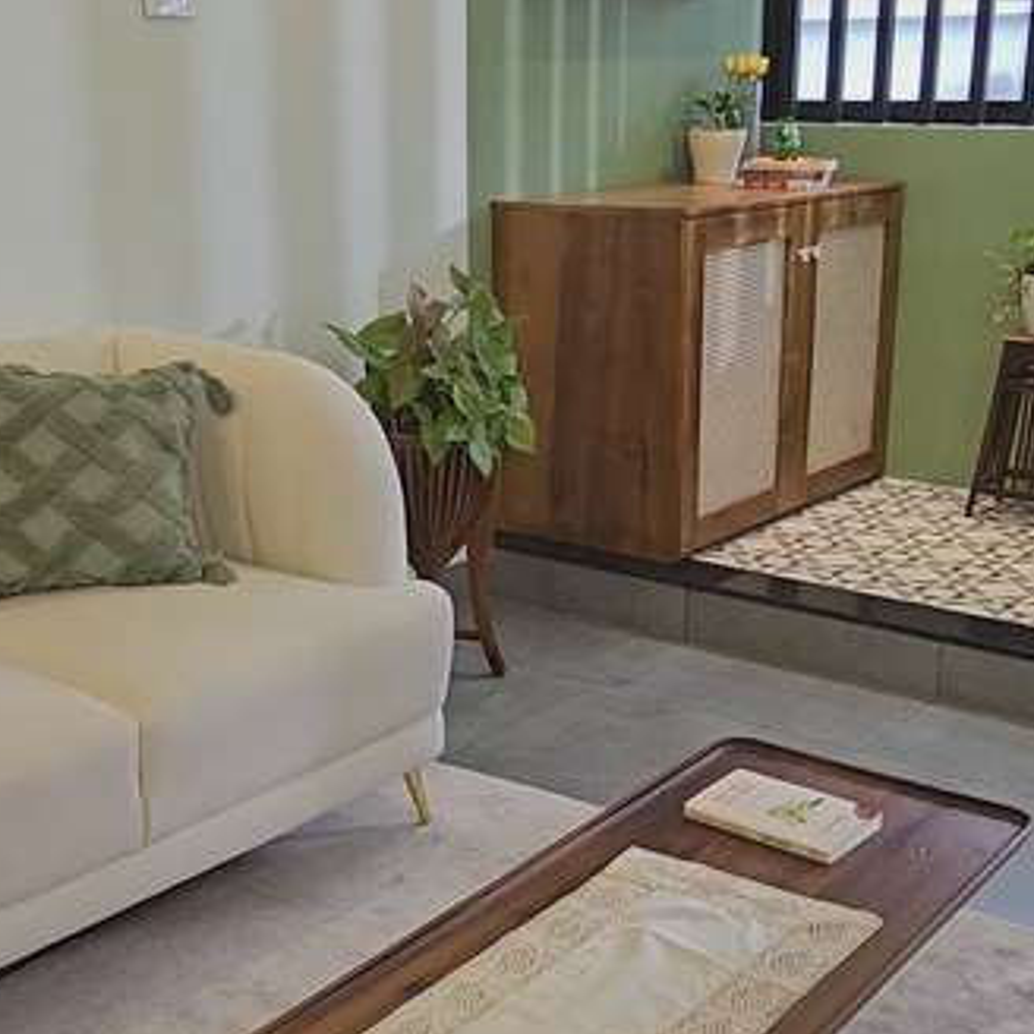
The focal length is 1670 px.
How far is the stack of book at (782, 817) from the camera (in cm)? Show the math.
Edge pixels: (702, 789), (867, 842)
Real size ≈ 22.2 cm
Apparent size = sqrt((867 - 702)^2 + (842 - 789)^2) = 173 px
Distance from the camera = focal length * real size / apparent size = 1670 * 22.2 / 173 = 214.3 cm
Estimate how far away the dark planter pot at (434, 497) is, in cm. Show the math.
Edge pixels: (405, 432), (431, 582)
Real size ≈ 33.0 cm
Apparent size = sqrt((431 - 405)^2 + (582 - 432)^2) = 152 px
Distance from the camera = focal length * real size / apparent size = 1670 * 33.0 / 152 = 362.6 cm
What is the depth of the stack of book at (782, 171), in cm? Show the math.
Edge pixels: (740, 174), (836, 174)
Real size ≈ 26.8 cm
Apparent size = 836 - 740 = 96 px
Distance from the camera = focal length * real size / apparent size = 1670 * 26.8 / 96 = 466.2 cm
